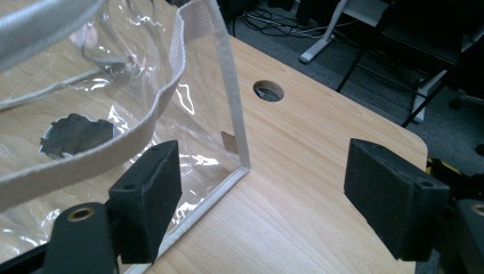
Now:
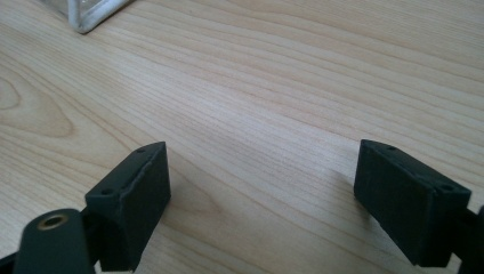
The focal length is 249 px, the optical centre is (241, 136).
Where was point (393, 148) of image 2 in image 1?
on the gripper
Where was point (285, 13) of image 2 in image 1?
out of view
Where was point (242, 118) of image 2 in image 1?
out of view
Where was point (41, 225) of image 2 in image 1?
on the gripper
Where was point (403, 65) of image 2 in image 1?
out of view
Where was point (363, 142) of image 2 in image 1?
on the gripper
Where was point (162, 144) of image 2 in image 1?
on the gripper
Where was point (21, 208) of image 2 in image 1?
out of view
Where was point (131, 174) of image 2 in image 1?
on the gripper
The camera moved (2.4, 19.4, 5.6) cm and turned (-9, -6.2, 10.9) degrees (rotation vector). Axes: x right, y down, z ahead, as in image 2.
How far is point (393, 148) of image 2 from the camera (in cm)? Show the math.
Same point in image 1: it moves with the camera, so can't triangulate
Depth ≈ 7.8 cm
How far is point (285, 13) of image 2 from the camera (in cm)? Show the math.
Same point in image 1: out of view, so can't triangulate
Depth ≈ 16.2 cm
